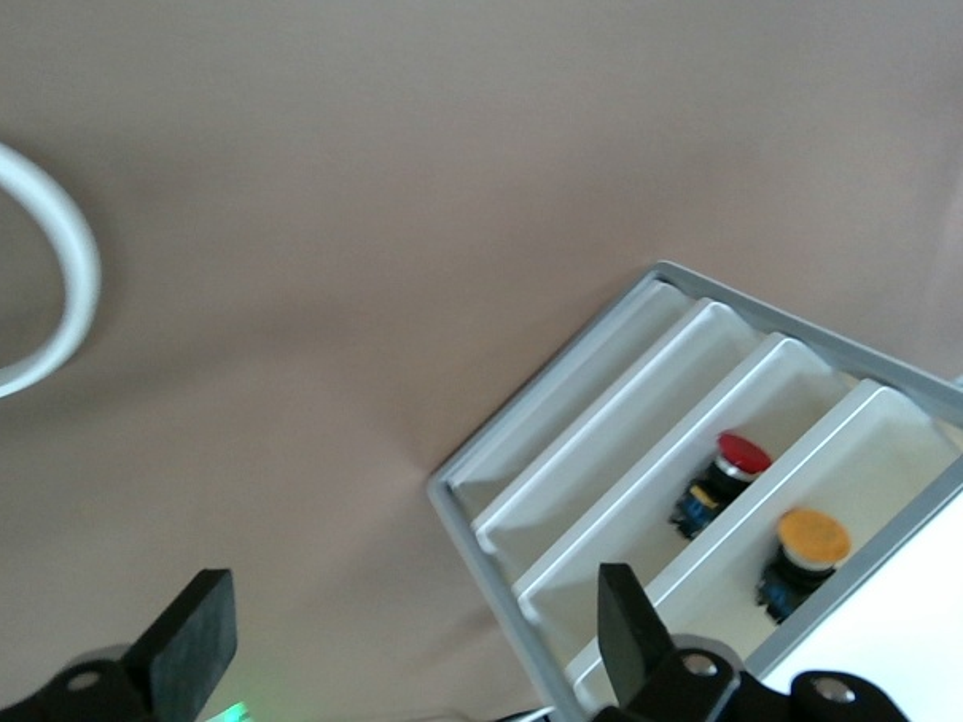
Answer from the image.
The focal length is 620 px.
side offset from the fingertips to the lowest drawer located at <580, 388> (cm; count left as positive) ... -11
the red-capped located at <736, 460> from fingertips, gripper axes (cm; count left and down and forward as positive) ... [-19, 3, 24]
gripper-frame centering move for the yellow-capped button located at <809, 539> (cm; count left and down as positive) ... [-21, 6]
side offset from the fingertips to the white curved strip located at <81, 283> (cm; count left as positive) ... 21
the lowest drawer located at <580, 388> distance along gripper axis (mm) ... 356
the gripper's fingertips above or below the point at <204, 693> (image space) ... above
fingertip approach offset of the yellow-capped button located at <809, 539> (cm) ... 18
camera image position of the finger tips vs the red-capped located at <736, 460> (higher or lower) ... lower
